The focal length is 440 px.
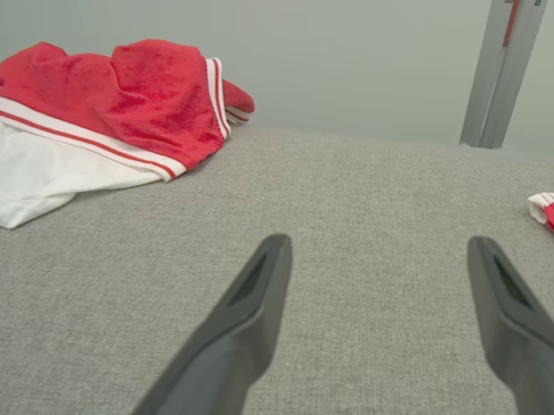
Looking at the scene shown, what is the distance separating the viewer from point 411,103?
685 millimetres

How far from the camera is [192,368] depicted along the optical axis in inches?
2.83

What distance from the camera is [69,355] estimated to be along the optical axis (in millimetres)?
214

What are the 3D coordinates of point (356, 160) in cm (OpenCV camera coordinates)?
(6.8, -4.1, 37.0)

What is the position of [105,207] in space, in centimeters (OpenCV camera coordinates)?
(-11.1, 0.0, 31.4)

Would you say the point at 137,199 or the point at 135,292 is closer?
the point at 135,292

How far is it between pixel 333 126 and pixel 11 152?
48.4 centimetres

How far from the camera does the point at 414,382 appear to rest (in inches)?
7.38

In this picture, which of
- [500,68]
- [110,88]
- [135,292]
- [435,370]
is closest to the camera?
[435,370]

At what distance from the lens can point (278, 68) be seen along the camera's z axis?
702mm

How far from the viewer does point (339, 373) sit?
0.638ft

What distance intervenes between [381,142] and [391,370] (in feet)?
0.89

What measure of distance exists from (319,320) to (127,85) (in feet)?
0.84

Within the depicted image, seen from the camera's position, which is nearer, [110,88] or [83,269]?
[83,269]

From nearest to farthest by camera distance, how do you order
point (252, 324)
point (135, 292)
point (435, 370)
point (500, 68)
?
point (252, 324) → point (435, 370) → point (135, 292) → point (500, 68)

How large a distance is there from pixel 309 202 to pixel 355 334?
0.12m

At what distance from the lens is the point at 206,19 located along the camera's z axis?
68.6 cm

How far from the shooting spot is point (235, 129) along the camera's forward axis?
451 mm

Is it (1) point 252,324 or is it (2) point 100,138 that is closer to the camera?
(1) point 252,324

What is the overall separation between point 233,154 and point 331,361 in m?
0.22

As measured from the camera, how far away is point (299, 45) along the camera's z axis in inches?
26.64

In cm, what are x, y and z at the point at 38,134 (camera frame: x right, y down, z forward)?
(-17.6, -5.4, 36.7)

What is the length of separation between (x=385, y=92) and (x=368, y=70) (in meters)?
0.04
